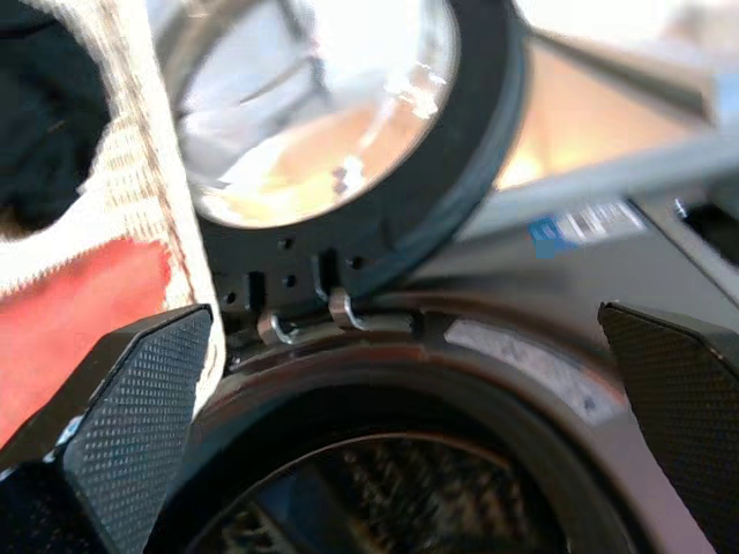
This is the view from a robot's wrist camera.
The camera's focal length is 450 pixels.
For point (196, 359) versus point (47, 264), closer to the camera is point (196, 359).
Relative to the camera, point (200, 525) sits at a depth of 13 inches.
Between point (196, 359) and point (535, 438), the distance is 7 inches.
